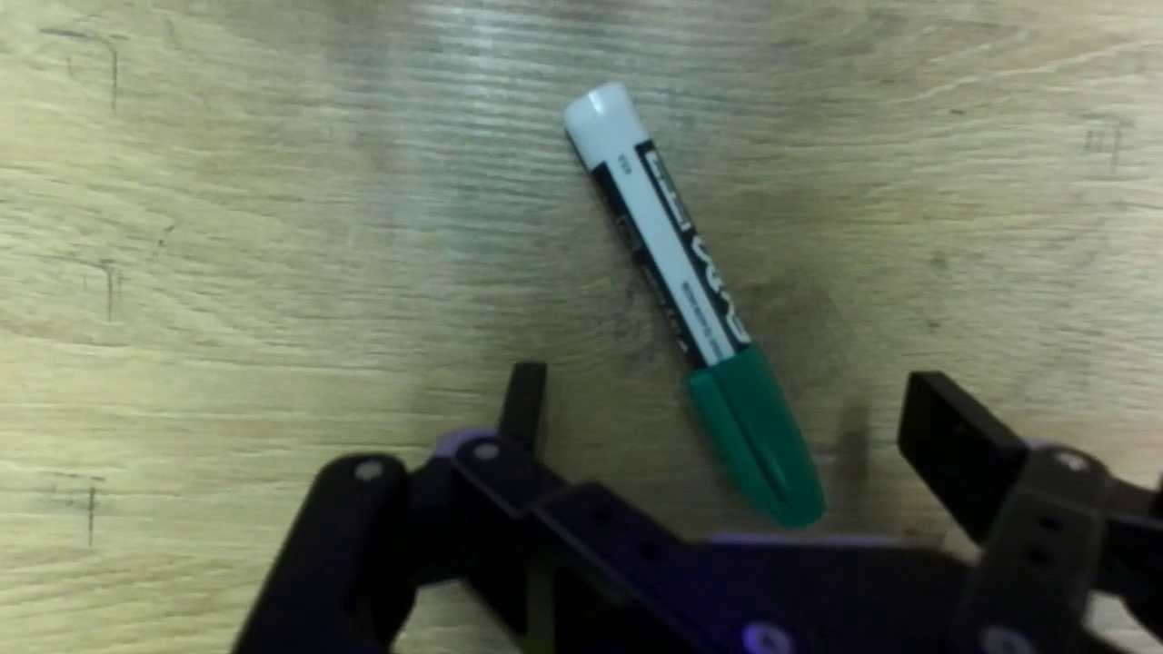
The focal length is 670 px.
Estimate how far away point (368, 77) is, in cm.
18.1
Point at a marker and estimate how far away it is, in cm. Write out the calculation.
Location: (697, 304)
Edges: (589, 91), (799, 527)
Apparent size = sqrt((799 - 589)^2 + (527 - 91)^2) = 484 px
True size: about 12.6 cm
Depth = focal length * true size / apparent size = 670 * 12.6 / 484 = 17.4 cm
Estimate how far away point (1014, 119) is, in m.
0.187
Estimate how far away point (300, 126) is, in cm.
18.1
